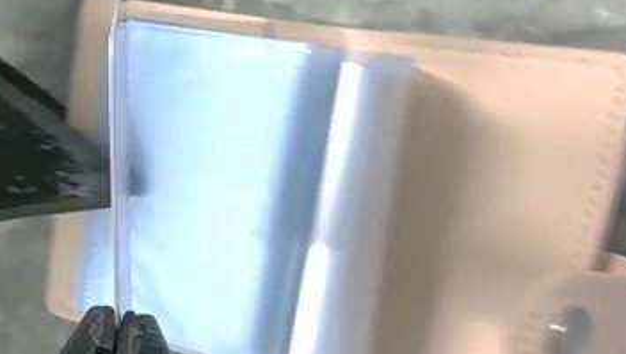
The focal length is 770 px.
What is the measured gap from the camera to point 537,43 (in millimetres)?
196

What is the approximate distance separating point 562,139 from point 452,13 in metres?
0.044

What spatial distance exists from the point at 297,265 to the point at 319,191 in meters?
0.022

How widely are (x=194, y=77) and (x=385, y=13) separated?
0.053 meters

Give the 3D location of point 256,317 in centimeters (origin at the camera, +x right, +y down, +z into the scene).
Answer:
(-1.6, 4.0, 21.7)

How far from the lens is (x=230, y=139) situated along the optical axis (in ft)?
0.704

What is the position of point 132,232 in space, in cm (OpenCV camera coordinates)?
(-5.3, 1.6, 22.0)

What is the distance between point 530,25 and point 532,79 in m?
0.017

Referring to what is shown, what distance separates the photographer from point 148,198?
0.722 feet

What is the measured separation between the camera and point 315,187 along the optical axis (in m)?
0.207

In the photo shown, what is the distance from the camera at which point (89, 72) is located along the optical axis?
0.240 meters

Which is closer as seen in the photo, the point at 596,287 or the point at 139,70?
the point at 596,287

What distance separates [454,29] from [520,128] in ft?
0.110

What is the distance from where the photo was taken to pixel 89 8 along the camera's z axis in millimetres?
252

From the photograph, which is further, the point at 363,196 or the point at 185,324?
the point at 185,324

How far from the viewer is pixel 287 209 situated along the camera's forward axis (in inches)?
8.31

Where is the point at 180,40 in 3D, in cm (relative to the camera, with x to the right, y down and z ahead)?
(-3.8, -3.9, 21.8)

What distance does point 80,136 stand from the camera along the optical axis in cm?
21.4

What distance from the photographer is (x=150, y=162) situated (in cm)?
21.9

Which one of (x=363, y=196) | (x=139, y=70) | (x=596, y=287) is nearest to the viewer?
(x=596, y=287)

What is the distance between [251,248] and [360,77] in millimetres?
54

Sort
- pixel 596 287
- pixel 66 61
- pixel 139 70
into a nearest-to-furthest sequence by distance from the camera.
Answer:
1. pixel 596 287
2. pixel 139 70
3. pixel 66 61

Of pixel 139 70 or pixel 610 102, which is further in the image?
pixel 139 70
